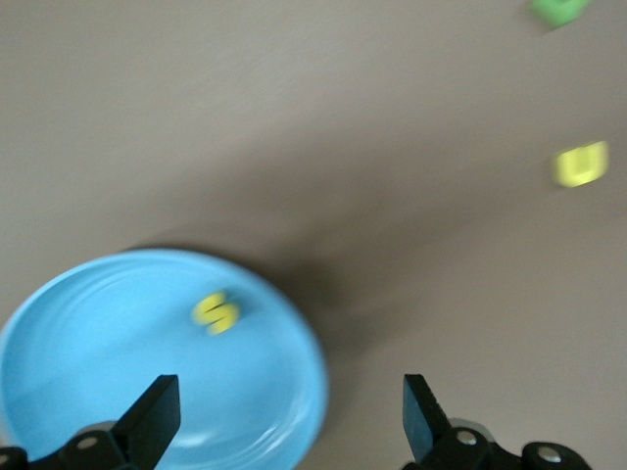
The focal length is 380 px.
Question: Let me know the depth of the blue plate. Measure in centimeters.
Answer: I'd estimate 24.1 centimetres.

